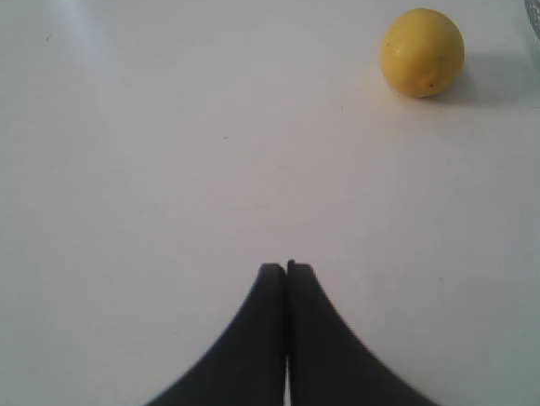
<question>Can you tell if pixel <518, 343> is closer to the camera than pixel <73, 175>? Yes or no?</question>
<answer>Yes.</answer>
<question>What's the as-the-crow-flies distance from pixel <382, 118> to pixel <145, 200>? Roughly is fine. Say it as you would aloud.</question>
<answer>Seventeen centimetres.</answer>
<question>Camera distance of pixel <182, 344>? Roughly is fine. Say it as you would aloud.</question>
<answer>Twenty-three centimetres.</answer>
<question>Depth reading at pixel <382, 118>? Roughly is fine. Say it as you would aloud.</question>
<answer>Thirty-two centimetres.</answer>
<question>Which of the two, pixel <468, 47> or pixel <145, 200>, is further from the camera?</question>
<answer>Pixel <468, 47>.</answer>
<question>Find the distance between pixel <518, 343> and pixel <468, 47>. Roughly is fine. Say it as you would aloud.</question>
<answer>Twenty-four centimetres.</answer>
